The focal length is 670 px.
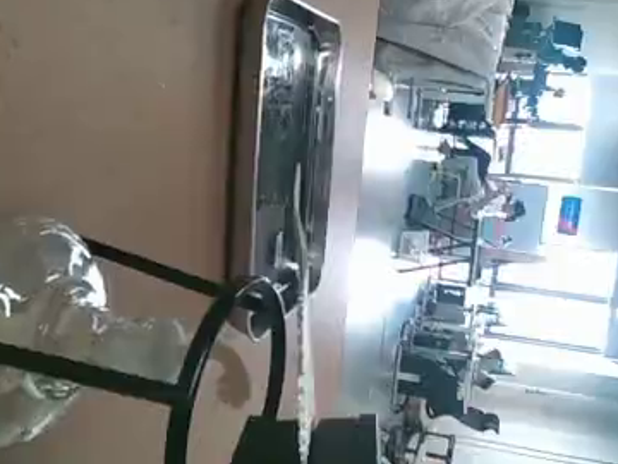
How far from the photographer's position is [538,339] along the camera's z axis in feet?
19.985

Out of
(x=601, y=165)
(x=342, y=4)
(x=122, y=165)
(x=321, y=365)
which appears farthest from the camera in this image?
(x=601, y=165)

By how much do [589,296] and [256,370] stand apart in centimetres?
590.7

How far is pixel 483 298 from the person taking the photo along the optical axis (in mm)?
6186

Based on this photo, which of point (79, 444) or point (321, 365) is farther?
point (321, 365)

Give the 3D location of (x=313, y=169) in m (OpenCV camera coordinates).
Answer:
(0.005, -0.062, 0.661)

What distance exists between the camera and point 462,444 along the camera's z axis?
20.163 ft

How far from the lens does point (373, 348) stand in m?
5.493

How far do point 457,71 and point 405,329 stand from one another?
16.546 ft

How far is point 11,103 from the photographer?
0.903 feet

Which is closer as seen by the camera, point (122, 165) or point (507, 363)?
point (122, 165)

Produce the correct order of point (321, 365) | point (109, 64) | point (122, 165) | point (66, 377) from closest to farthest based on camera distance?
point (66, 377) < point (109, 64) < point (122, 165) < point (321, 365)

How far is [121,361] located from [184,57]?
243 mm

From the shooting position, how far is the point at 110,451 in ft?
1.242

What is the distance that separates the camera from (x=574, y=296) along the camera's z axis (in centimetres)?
592.0

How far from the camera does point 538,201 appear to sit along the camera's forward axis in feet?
19.194

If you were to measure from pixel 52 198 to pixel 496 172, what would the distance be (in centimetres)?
593.7

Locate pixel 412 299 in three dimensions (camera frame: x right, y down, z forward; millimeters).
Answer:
(1019, 662, 6420)

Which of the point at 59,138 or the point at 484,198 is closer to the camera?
the point at 59,138

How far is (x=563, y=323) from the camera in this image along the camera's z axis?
5981 millimetres

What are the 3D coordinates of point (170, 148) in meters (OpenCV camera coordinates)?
(-0.081, -0.049, 0.402)

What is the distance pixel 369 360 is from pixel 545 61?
9.713 ft

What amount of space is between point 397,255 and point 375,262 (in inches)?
31.99
